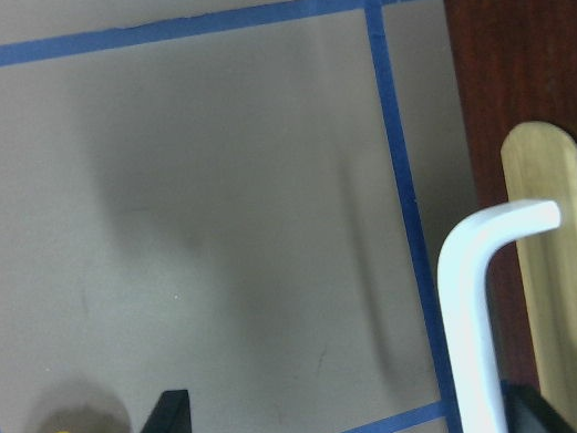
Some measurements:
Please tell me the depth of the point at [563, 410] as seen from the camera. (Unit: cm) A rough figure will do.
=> 15 cm.
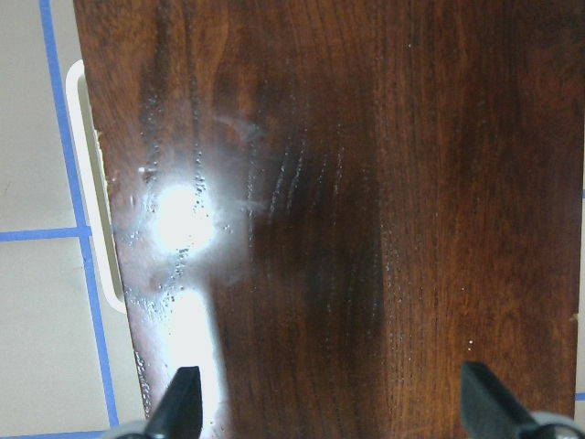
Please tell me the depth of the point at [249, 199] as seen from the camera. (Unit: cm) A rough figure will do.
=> 23 cm.
